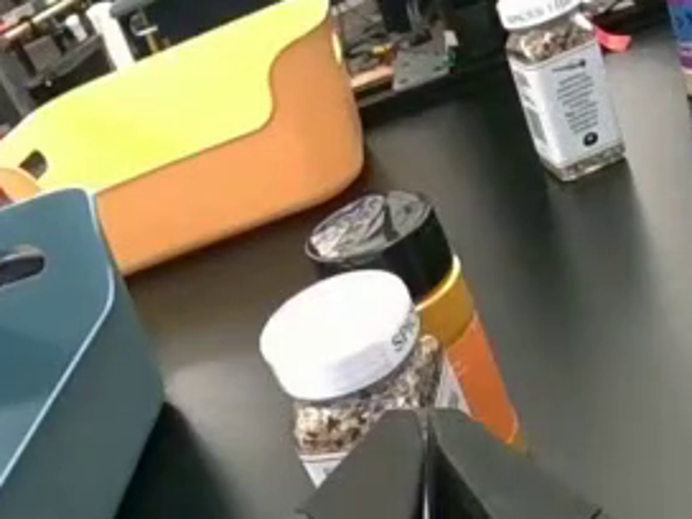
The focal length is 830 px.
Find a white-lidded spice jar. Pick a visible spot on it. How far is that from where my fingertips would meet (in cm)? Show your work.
Where the fingertips would meet: at (424, 441), depth ≈ 11.0 cm
White-lidded spice jar: at (354, 362), depth ≈ 21.9 cm
Ahead = object depth − fingertip depth = 21.9 − 11.0 = 10.9 cm
Right of the fingertips ≈ -0.8 cm
Down from the fingertips ≈ -0.2 cm
Straight-line distance = √(ahead² + right² + down²) = √(10.9² + (-0.8)² + (-0.2)²) = 10.9 cm
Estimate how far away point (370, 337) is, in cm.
22.0
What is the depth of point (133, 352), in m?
0.394
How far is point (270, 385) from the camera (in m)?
0.428
